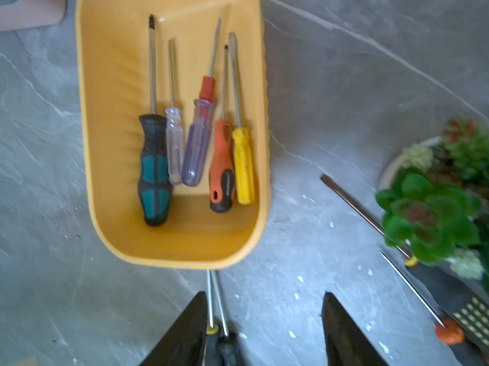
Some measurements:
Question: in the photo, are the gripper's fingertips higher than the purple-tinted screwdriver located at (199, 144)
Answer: No.

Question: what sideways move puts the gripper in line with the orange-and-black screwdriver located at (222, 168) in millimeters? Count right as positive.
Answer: -35

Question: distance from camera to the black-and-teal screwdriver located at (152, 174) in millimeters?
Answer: 223

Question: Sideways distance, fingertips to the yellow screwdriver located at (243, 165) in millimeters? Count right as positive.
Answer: -14

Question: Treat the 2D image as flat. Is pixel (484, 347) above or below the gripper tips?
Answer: Below.

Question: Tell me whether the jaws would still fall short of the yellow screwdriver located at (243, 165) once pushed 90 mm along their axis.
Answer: Yes.

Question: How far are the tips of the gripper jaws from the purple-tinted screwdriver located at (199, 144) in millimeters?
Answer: 166

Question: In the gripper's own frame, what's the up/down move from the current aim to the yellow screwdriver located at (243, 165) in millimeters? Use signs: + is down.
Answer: -6

